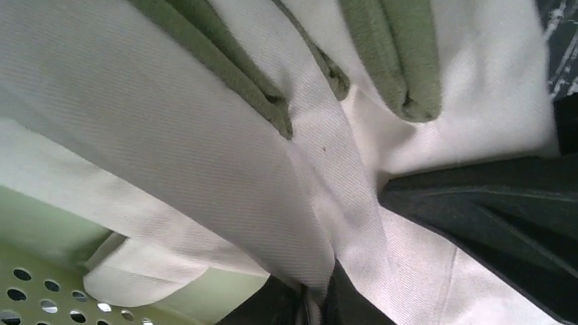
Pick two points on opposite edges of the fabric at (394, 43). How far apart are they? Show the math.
True span ≈ 1.8 cm
Opposite edges: (357, 51), (434, 36)
Apparent span = sqrt((434 - 357)^2 + (51 - 36)^2) = 78 px
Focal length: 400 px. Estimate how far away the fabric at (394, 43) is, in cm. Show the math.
Depth = focal length * true span / apparent span = 400 * 1.8 / 78 = 9.2 cm
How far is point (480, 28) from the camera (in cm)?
8.7
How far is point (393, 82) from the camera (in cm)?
10.2
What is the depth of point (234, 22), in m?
0.09
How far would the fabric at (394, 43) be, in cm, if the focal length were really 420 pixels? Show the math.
Depth = focal length * true span / apparent span = 420 * 1.8 / 78 = 9.7 cm
